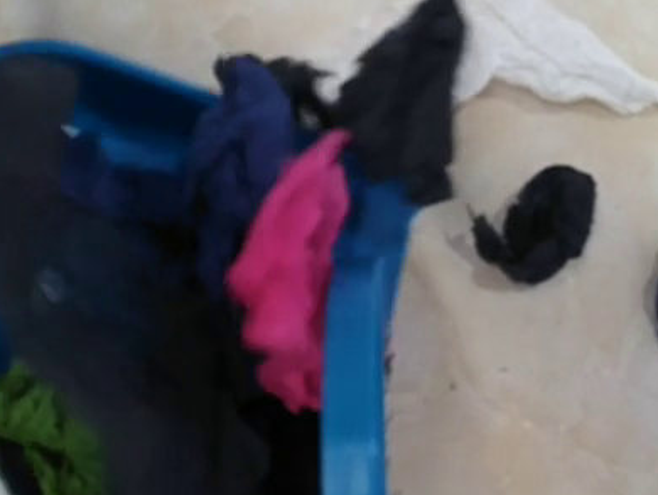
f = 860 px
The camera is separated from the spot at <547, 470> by 21 centimetres.
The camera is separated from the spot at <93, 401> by 13 centimetres.
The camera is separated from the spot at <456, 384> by 20 centimetres.
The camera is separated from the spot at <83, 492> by 15 centimetres.
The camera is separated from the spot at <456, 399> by 20 centimetres.
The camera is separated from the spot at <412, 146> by 17 centimetres.
